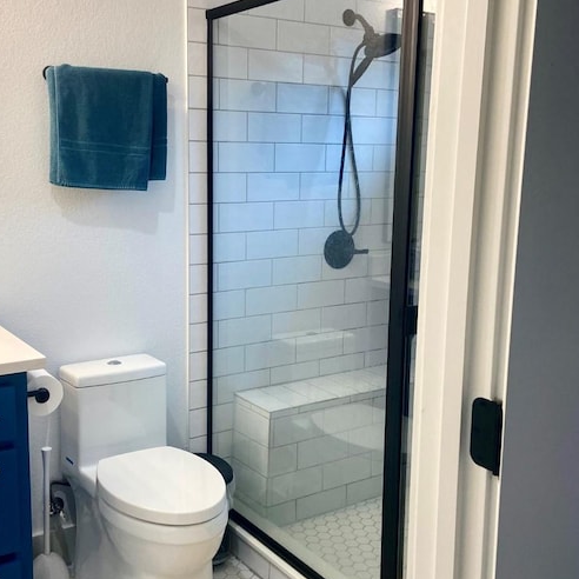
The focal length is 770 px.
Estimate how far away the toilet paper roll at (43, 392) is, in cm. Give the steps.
Edges: (42, 369), (42, 416)
Actual size ≈ 13.1 cm
Size in pixels = 416 − 369 = 47 px
Distance = focal length × actual size / size in pixels = 770 × 13.1 / 47 = 214.6 cm
